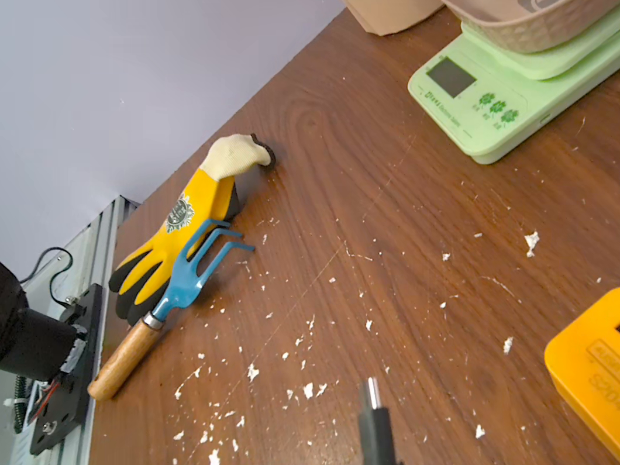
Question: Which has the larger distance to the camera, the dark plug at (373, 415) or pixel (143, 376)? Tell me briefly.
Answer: Looks like pixel (143, 376).

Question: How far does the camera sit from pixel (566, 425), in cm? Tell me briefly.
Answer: 15.4 centimeters or so.

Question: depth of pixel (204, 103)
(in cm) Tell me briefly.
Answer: 69.8 centimeters or so.

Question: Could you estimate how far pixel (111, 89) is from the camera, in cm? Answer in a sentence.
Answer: I'd say 67.1 centimeters.

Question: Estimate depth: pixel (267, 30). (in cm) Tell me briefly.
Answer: Depth: 65.8 centimeters.

